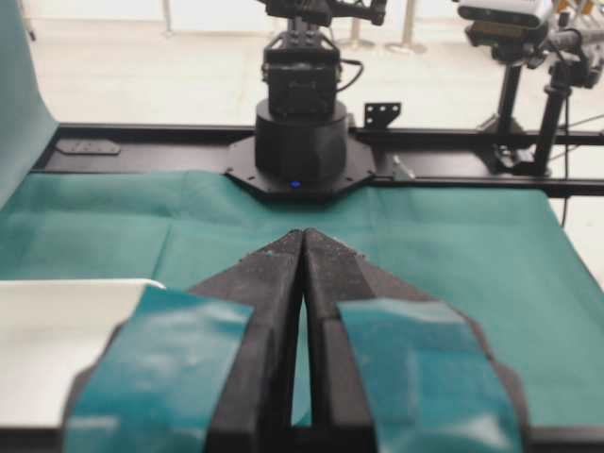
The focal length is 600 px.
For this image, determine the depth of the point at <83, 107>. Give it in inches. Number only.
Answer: 115.6
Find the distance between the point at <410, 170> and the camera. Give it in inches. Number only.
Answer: 34.6
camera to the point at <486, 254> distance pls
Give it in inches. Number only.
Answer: 27.3
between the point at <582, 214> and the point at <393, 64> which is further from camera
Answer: point at <393, 64>
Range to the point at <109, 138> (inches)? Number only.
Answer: 37.8
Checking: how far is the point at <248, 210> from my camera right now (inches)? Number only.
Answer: 30.2
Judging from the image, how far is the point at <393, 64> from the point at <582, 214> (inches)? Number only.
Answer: 123.7
